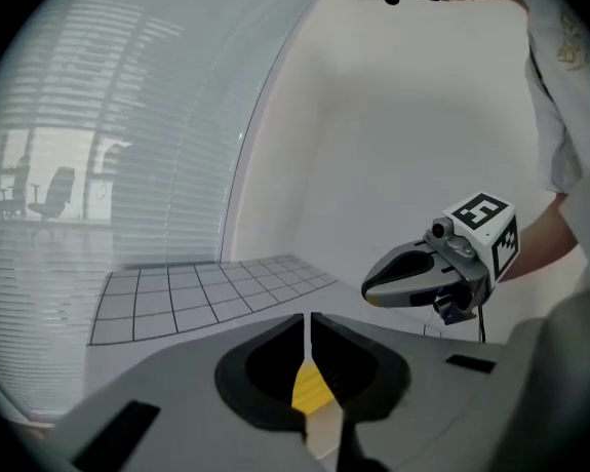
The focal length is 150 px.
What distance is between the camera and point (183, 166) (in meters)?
0.315

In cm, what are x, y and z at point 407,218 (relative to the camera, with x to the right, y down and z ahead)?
(31.3, -5.2, 37.0)

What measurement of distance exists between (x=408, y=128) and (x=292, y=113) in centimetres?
38.1

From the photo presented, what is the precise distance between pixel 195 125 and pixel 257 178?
0.217 m

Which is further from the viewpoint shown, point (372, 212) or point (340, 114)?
point (340, 114)

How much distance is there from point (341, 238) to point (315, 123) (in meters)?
0.461

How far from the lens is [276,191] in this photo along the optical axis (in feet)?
1.655

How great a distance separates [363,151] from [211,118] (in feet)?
1.527

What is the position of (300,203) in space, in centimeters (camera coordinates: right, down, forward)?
(2.0, -12.7, 59.8)

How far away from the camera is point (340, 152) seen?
518 millimetres

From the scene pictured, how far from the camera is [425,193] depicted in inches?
13.31

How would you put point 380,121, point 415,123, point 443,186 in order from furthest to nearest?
point 380,121, point 415,123, point 443,186

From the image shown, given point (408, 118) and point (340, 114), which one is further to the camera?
point (340, 114)

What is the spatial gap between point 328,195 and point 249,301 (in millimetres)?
433

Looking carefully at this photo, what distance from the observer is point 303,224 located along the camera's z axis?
0.615 metres

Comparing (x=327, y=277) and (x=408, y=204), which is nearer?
(x=408, y=204)

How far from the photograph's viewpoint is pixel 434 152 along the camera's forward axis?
0.314 meters

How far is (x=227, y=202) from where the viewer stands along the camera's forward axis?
1.356 feet

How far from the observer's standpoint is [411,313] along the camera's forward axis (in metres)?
0.333

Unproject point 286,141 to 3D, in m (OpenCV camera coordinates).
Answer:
(-0.030, -0.318, 0.473)

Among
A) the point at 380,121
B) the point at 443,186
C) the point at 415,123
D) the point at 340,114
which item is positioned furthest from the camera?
the point at 340,114

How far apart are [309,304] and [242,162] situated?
40.9 centimetres

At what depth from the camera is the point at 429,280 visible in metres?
0.109
